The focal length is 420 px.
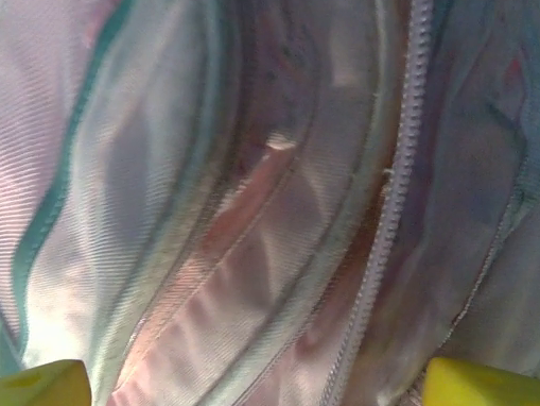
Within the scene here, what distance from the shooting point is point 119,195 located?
10.9cm

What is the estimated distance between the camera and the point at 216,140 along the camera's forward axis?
3.59 inches

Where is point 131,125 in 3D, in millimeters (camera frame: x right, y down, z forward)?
(-35, -19, 104)

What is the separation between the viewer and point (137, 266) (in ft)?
0.36

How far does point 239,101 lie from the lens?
90mm

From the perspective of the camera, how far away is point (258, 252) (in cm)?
10.3

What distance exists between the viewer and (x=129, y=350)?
0.441ft

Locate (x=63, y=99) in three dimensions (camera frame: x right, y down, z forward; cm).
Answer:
(-7.1, -3.6, 14.1)

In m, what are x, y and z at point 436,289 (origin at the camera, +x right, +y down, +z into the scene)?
(0.035, 0.018, 0.088)

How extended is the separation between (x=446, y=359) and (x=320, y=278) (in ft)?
0.10

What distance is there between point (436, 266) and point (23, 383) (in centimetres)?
8.5

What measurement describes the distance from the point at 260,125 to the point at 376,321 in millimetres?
48

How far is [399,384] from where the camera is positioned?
9.1 centimetres

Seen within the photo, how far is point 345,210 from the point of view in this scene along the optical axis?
0.291 ft

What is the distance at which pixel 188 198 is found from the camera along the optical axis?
0.318ft

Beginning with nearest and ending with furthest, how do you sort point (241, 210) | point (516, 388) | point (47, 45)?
point (516, 388), point (241, 210), point (47, 45)

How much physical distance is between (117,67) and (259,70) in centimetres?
4.0

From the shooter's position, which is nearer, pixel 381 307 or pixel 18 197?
pixel 381 307

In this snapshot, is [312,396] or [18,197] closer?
[312,396]

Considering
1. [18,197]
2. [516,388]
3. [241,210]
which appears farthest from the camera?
[18,197]

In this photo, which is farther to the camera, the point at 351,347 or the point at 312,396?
the point at 312,396

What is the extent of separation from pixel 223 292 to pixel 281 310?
1.9cm

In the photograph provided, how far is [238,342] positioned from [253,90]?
0.217 ft
